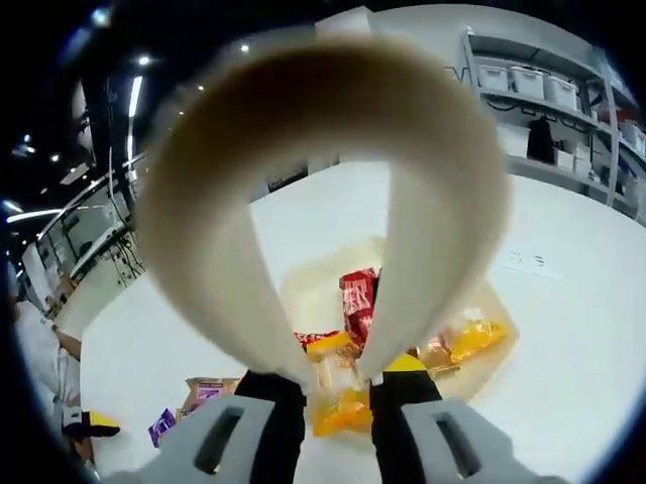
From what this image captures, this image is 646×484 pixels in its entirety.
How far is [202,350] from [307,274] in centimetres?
16.0

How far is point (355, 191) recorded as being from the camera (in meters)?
0.528

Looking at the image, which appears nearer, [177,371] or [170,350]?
[177,371]

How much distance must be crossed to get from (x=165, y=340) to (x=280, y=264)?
202 millimetres

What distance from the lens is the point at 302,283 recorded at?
0.830 feet

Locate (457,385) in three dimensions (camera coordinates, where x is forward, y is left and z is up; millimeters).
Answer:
(119, -95, -104)

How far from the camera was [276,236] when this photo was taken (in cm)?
37.8

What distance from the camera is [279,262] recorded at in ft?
1.000

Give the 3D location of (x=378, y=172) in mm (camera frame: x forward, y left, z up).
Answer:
(667, -146, 259)

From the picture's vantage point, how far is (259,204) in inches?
22.88

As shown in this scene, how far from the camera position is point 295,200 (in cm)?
54.6

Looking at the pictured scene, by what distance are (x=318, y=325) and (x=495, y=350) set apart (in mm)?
168

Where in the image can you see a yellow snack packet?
(339, 402)

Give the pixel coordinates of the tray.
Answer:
(510,338)

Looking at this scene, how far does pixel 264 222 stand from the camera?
44.9cm

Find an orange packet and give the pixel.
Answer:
[472, 335]

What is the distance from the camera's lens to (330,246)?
32.0 cm

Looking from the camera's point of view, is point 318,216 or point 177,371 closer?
point 177,371

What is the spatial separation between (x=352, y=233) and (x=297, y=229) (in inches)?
4.32

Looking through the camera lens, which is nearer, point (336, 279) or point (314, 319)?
point (314, 319)
